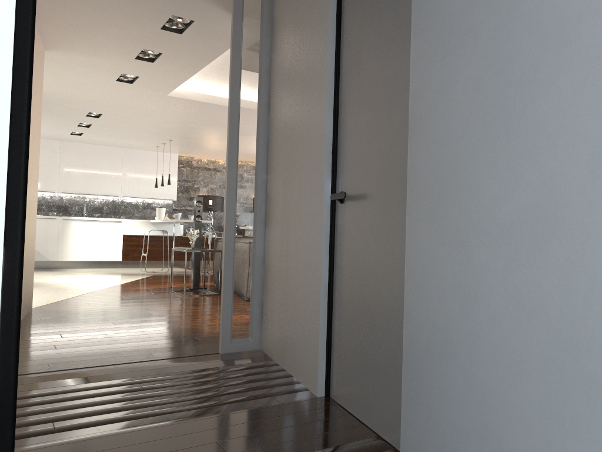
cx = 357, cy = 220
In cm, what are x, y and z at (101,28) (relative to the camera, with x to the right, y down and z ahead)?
(-219, -165, 444)

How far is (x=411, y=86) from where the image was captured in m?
1.45

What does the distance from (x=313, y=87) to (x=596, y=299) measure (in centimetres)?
215

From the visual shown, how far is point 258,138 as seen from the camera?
11.5 ft

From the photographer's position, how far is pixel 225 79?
6.45m

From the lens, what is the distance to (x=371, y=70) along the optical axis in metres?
2.22

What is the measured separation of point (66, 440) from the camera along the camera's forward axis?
6.24ft

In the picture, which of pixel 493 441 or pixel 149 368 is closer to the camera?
pixel 493 441

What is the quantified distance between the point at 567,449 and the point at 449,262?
18.8 inches

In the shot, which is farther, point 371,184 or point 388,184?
point 371,184

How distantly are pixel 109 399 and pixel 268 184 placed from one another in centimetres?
163

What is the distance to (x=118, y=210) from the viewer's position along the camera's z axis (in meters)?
11.1

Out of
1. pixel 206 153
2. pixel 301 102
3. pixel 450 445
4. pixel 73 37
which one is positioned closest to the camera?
pixel 450 445

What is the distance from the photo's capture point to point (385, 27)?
212 centimetres

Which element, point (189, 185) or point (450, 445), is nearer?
point (450, 445)

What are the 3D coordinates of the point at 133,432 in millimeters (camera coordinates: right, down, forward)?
(-870, 816, 1999)

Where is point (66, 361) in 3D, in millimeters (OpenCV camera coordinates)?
(-1709, 823, 3027)

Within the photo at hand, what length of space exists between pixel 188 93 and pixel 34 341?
402 cm

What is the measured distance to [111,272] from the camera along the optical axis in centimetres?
948

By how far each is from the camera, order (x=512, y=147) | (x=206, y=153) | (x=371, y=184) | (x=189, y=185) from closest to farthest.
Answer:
(x=512, y=147) → (x=371, y=184) → (x=206, y=153) → (x=189, y=185)

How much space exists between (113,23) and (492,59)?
13.6 ft

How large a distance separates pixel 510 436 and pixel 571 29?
2.59ft

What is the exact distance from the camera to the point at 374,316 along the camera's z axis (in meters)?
2.11
